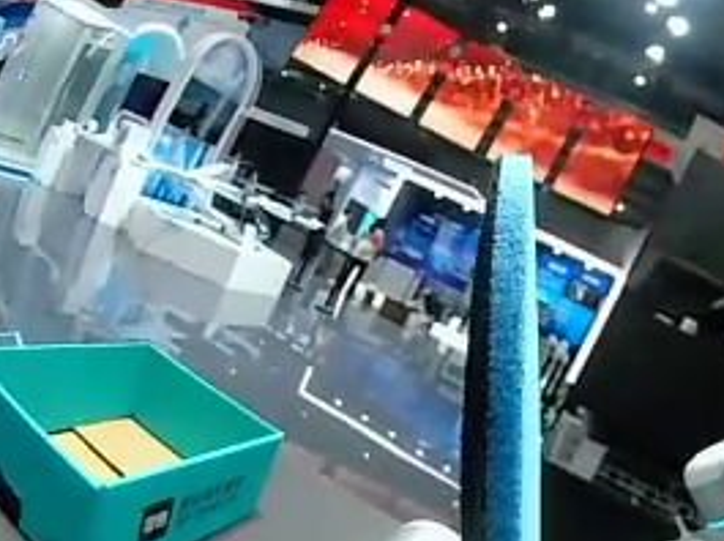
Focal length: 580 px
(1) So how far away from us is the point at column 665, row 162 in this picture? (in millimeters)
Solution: I'd say 6056 millimeters.
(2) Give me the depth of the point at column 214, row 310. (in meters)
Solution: 4.641 meters, roughly.
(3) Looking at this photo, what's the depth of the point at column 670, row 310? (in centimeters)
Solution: About 237.1 centimeters from the camera.
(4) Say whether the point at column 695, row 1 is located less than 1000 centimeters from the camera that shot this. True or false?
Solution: true
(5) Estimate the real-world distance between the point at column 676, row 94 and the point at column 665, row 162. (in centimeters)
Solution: About 85.4 centimeters, straight-line.
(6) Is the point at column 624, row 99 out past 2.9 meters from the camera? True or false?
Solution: true
